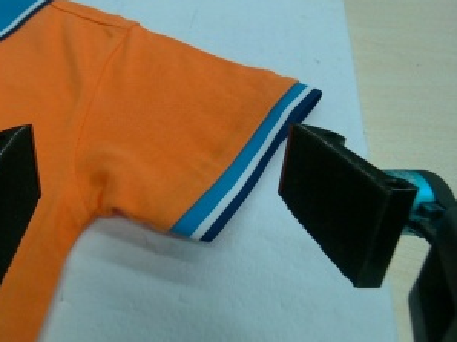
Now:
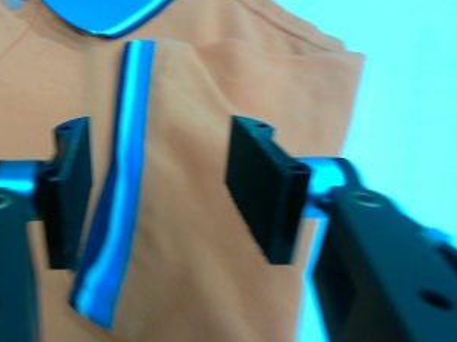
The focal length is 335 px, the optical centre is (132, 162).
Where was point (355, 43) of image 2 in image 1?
[145, 23]
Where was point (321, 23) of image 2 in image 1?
[127, 18]
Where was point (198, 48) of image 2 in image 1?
[40, 41]
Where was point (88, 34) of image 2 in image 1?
out of view
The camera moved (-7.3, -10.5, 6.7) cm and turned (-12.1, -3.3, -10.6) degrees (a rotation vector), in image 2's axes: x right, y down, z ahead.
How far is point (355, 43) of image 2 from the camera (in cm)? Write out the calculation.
Match in image 1: (145, 23)
Lens distortion: small
With the camera's turn undone = (145, 23) rotated by (12.1, 3.3, 10.6) degrees = (203, -63)
Shift in x = 203 − 355 = -152 px
Pixels from centre = 203 − 132 = 71 px
Depth = (focal length × move right − pixels from centre × move ahead) / shift = (335 × (-7.3) − 71 × 6.7) / (-152) = (-2445.5 − 475.7) / (-152) = -2921.2 / (-152) = 19.2 cm
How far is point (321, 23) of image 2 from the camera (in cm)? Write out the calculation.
Match in image 1: (127, 18)
Lens distortion: small
With the camera's turn undone = (127, 18) rotated by (12.1, 3.3, 10.6) degrees = (184, -72)
Shift in x = 184 − 321 = -137 px
Pixels from centre = 184 − 132 = 52 px
Depth = (focal length × move right − pixels from centre × move ahead) / shift = (335 × (-7.3) − 52 × 6.7) / (-137) = (-2445.5 − 348.4) / (-137) = -2793.9 / (-137) = 20.4 cm
